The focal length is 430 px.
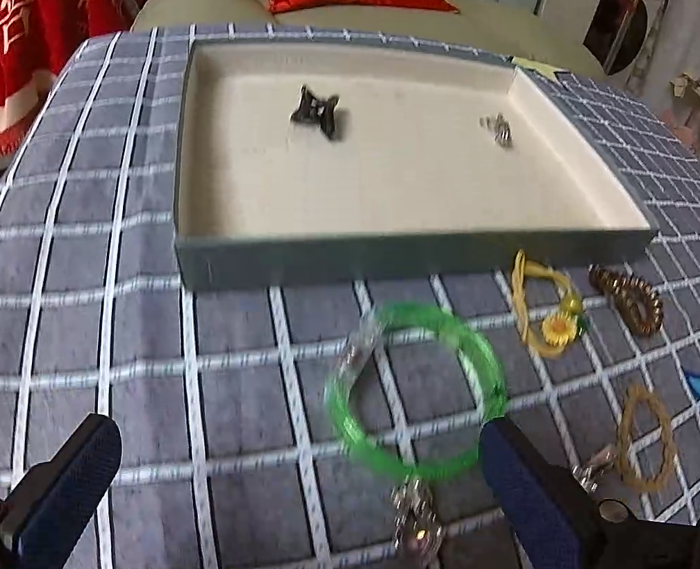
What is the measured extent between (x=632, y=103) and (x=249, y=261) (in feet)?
2.07

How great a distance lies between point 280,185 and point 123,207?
88mm

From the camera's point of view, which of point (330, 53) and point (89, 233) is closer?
point (89, 233)

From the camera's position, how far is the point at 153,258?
0.19 metres

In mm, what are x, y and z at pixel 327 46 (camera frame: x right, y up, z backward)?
(-13, 186, -298)

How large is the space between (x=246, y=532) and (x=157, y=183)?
0.18m

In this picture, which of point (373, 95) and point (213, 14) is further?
point (213, 14)

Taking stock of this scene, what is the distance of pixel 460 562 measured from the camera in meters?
0.13

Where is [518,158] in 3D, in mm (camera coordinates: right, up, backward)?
(128, 94, -294)

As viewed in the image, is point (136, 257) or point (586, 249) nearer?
point (136, 257)

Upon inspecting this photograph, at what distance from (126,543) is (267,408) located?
7.6 cm

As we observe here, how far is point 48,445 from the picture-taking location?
0.419 feet

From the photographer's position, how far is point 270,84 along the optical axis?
11.64 inches

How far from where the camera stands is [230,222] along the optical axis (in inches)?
8.09

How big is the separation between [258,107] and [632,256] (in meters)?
0.28

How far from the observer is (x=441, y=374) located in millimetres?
180

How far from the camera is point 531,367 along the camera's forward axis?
19.0cm

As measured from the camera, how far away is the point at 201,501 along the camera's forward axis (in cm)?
13.1

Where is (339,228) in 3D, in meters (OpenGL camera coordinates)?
(-0.005, 0.028, -0.216)

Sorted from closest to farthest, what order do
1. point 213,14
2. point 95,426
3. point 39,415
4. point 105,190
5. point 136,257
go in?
point 95,426 < point 39,415 < point 136,257 < point 105,190 < point 213,14

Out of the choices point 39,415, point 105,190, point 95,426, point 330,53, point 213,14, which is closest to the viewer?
point 95,426

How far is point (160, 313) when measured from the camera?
0.565ft

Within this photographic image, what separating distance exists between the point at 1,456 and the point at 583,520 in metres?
0.19
